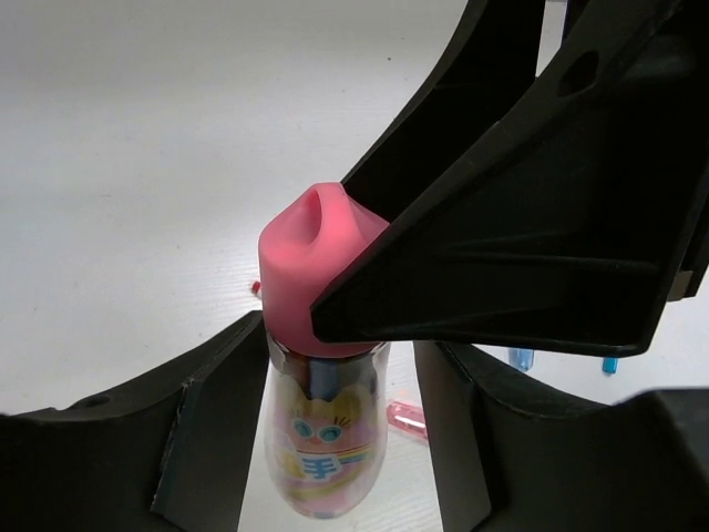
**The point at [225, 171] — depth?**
0.433 m.

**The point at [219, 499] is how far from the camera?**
0.097 m.

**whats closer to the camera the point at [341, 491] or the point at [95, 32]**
The point at [341, 491].

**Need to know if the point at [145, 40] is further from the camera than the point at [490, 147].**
Yes.

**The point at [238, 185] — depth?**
0.431 m.

